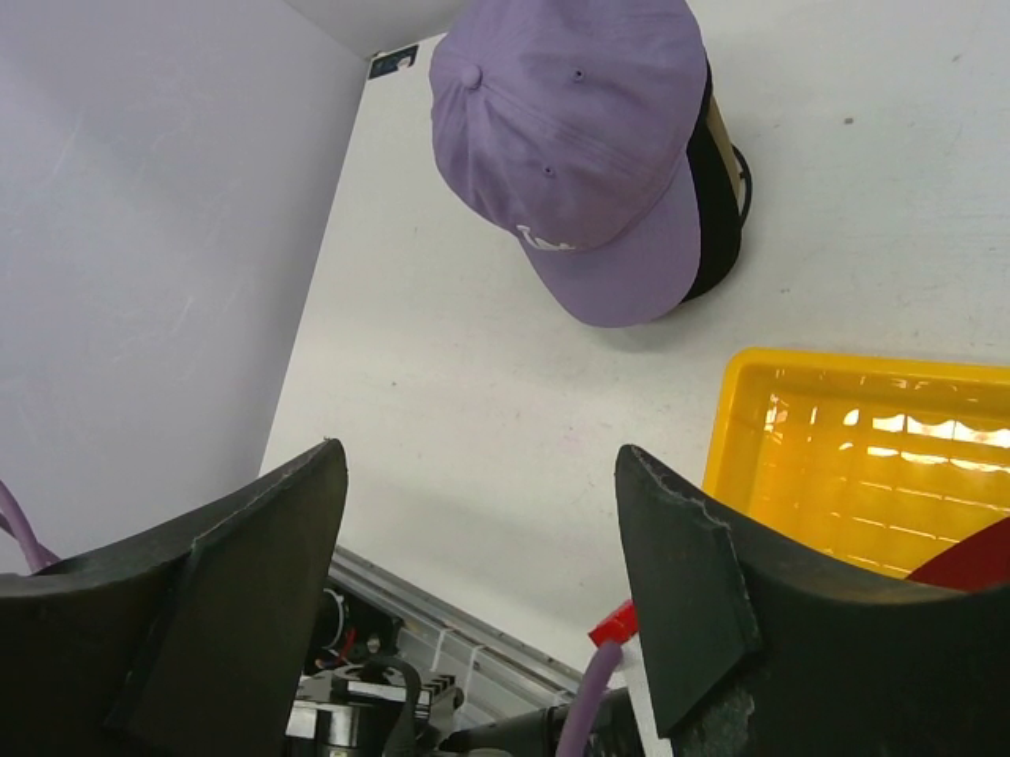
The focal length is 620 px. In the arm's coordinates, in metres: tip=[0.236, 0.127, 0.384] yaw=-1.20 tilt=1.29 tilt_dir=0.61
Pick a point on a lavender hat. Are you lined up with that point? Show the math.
Lavender hat: pixel (565, 109)
Where the gripper would land, going straight down: (836, 546)
Gap right in the image ≈ -0.062 m
Gap up in the image ≈ 0.240 m
Image right, in the arm's axes = (cos(yaw), sin(yaw)) = (cos(-1.20), sin(-1.20)) = (0.362, -0.932)
Image up, in the arm's axes = (-sin(yaw), cos(yaw)) = (0.932, 0.362)
Move = gap right × image right + gap up × image up = -0.062 × (0.362, -0.932) + 0.240 × (0.932, 0.362) = (0.201, 0.145) m
Target = tip + move = (0.236, 0.127) + (0.201, 0.145) = (0.437, 0.272) m
Length of the move = √(0.201² + 0.145²) = 0.248 m
Lined up (within 0.02 m)? 0.248 ≥ 0.02, so no
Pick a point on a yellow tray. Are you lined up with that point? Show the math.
Yellow tray: pixel (871, 458)
Where the gripper would land, going straight down: (836, 546)
Gap right in the image ≈ 0.031 m
Gap up in the image ≈ 0.058 m
Image right, in the arm's axes = (cos(yaw), sin(yaw)) = (cos(-1.20), sin(-1.20)) = (0.362, -0.932)
Image up, in the arm's axes = (-sin(yaw), cos(yaw)) = (0.932, 0.362)
Move = gap right × image right + gap up × image up = 0.031 × (0.362, -0.932) + 0.058 × (0.932, 0.362) = (0.065, -0.008) m
Target = tip + move = (0.236, 0.127) + (0.065, -0.008) = (0.301, 0.119) m
Length of the move = √(0.065² + (-0.008)²) = 0.065 m
Lined up (within 0.02 m)? 0.065 ≥ 0.02, so no
